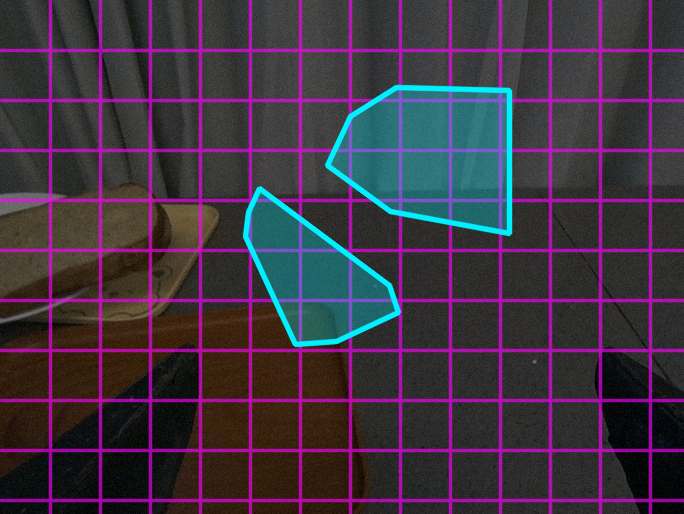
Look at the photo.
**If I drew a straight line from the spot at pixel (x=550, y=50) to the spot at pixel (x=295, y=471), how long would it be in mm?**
~541 mm

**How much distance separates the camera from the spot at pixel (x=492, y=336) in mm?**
It's 443 mm away.

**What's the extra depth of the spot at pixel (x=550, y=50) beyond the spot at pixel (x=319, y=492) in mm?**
Around 240 mm, I think.

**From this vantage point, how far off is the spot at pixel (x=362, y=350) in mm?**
433 mm, roughly.

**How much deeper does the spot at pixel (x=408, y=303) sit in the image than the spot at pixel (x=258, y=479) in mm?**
Roughly 153 mm.

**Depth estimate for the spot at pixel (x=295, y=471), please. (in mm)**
Somewhere near 337 mm.

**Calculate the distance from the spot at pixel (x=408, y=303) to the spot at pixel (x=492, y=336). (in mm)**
89 mm

